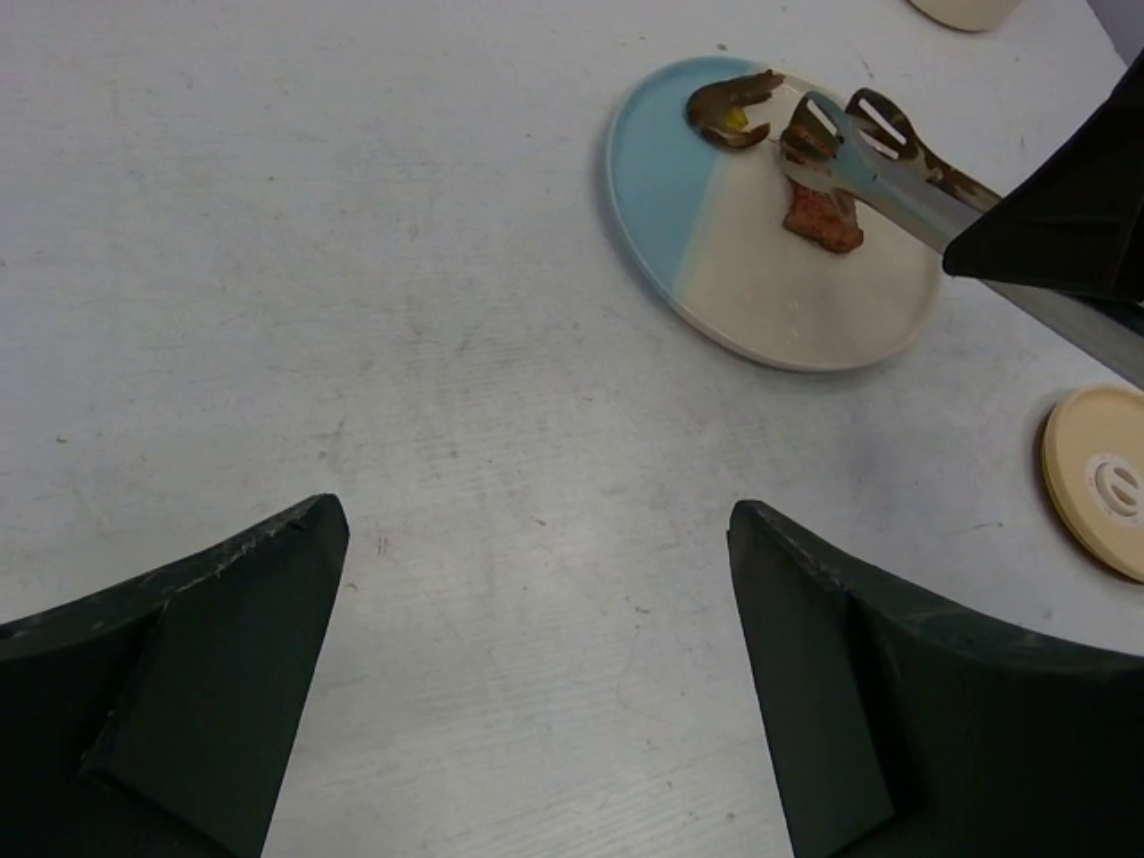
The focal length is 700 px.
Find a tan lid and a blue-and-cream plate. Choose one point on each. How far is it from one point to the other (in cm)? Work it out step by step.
Tan lid: pixel (1094, 433), depth ≈ 39.5 cm
Blue-and-cream plate: pixel (701, 210), depth ≈ 37.9 cm
Gap in the image plane ≈ 25.8 cm
Depth gap = 39.5 - 37.9 = 1.6 cm
Distance = √(gap in the image plane² + depth gap²) = √(25.8² + 1.6²) = 25.8 cm
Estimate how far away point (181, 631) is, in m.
0.09
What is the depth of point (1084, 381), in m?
0.42
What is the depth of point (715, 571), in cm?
31.5
